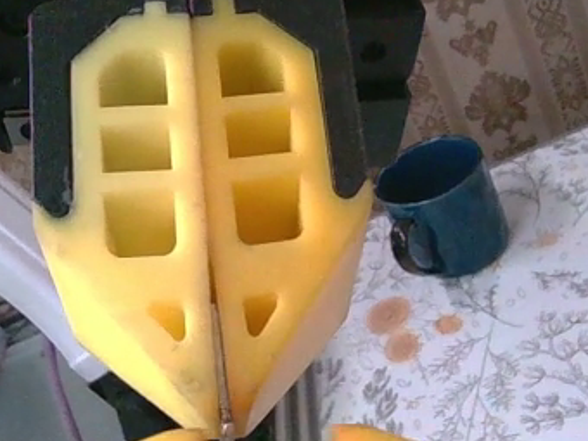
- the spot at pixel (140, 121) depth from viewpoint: 10.3 cm
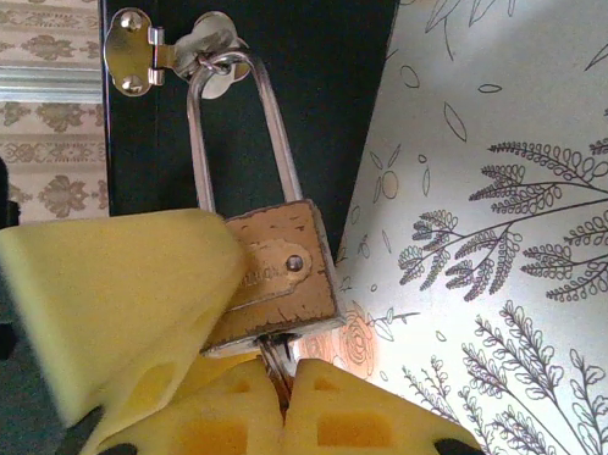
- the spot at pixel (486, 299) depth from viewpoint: 11.9 cm
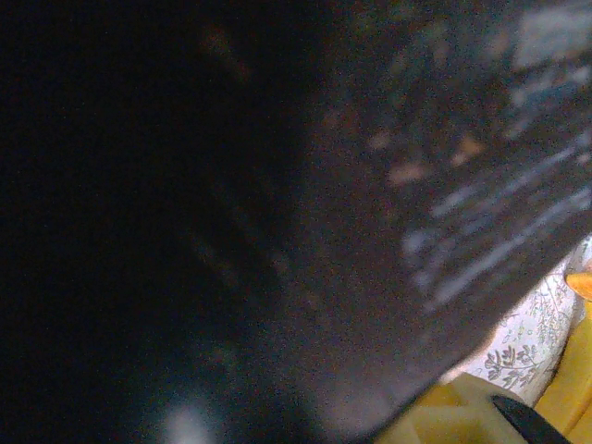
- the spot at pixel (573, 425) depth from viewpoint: 27.9 cm
